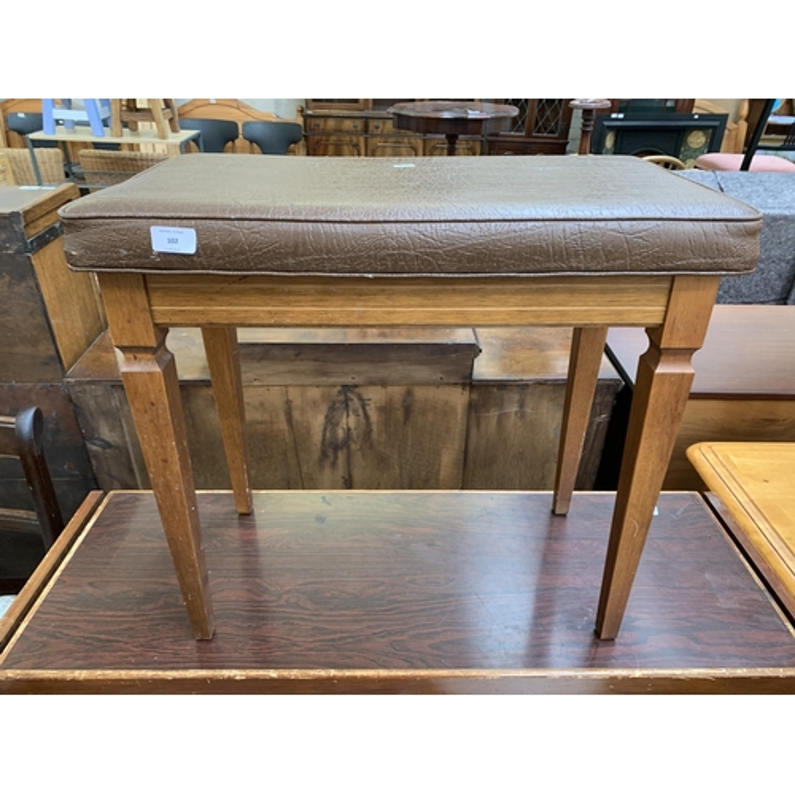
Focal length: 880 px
### Longest visible extent of the padded cushion at (415,217)? [centimetres] Answer in a sentence.
The true length of the padded cushion at (415,217), not its pixel size, is 55.2 cm.

### Give me the range from the camera to the padded cushion at (415,217). [centimetres] Answer in a sentence.
Relative to the camera, the padded cushion at (415,217) sits at a depth of 69.5 cm.

### If you measured straight from the padded cushion at (415,217) to the tapered wooden leg at (161,436) with a ruler, what would you get? [centimetres] Answer in a sentence.
As the crow flies, the padded cushion at (415,217) to the tapered wooden leg at (161,436) is 29.7 cm.

